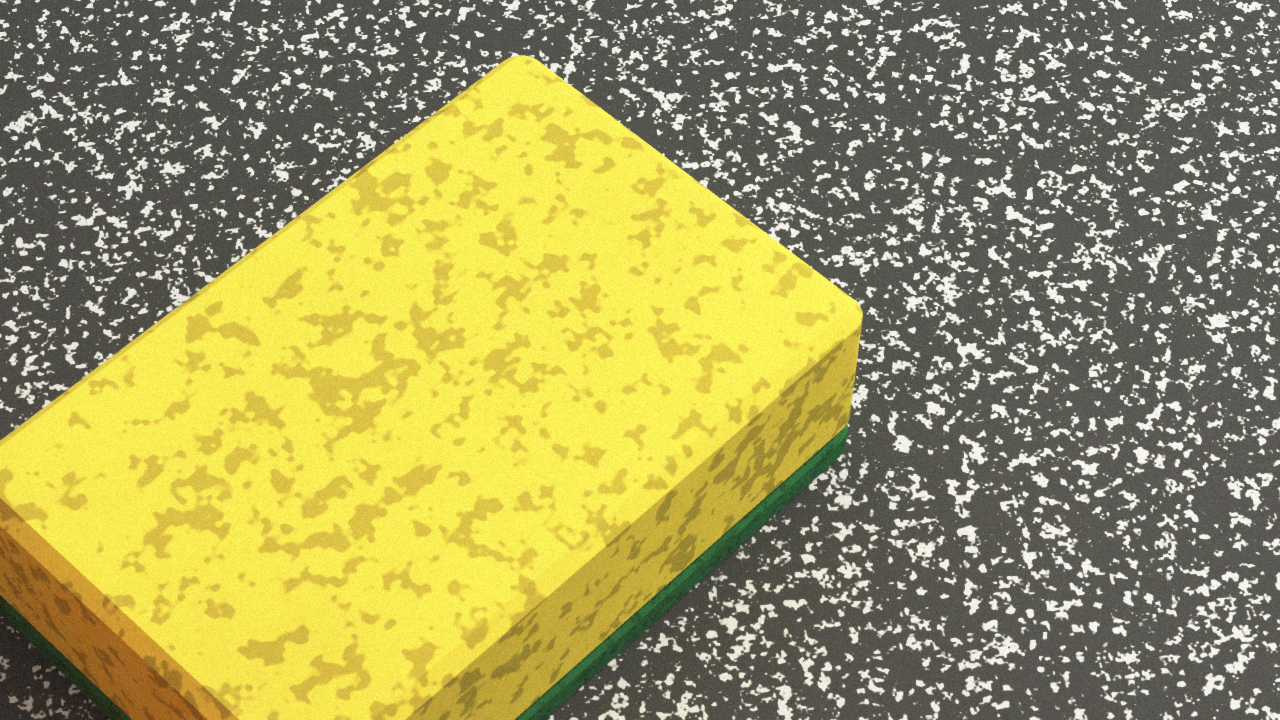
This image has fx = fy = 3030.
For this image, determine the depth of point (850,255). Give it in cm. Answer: Roughly 43.8 centimetres from the viewpoint.
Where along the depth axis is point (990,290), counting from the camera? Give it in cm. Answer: Roughly 43.5 centimetres from the viewpoint.
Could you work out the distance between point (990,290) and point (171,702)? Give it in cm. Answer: Close to 13.8 centimetres.
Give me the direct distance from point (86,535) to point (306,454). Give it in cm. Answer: Around 2.9 centimetres, point to point.
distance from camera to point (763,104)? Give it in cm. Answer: Maybe 45.5 centimetres.
